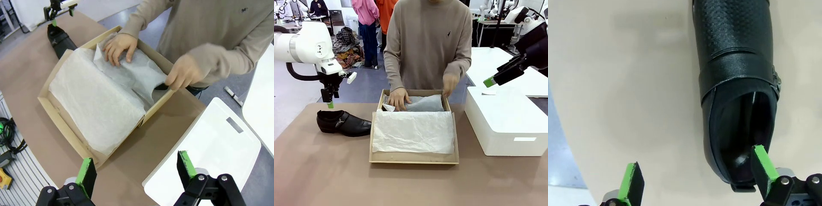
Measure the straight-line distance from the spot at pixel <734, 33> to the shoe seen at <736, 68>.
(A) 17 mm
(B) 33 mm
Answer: B
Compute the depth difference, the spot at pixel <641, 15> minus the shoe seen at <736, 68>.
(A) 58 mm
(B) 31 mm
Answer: A
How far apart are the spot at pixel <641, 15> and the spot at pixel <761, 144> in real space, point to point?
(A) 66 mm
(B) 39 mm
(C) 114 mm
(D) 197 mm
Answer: D
